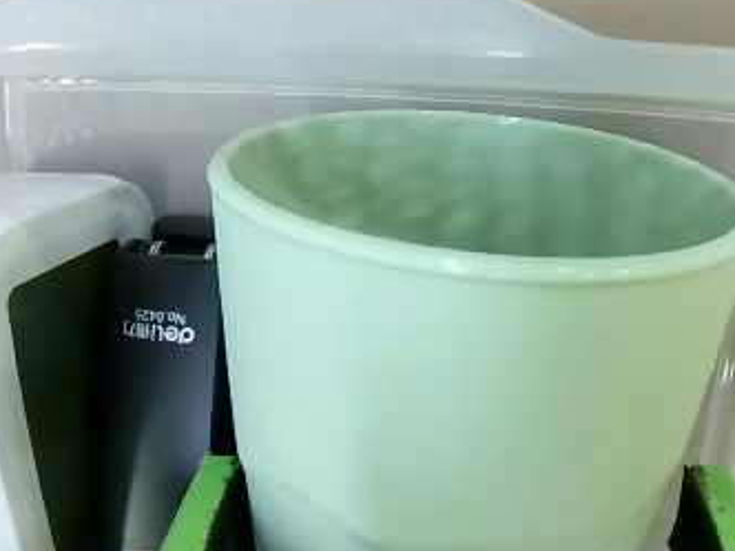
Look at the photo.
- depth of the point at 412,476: 0.096 m.
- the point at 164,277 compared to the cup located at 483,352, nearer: The cup located at 483,352.
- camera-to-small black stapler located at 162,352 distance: 0.150 m.
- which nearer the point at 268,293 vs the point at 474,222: The point at 268,293.
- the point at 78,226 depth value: 0.154 m.
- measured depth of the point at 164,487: 0.155 m.
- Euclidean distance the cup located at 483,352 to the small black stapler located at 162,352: 0.083 m.
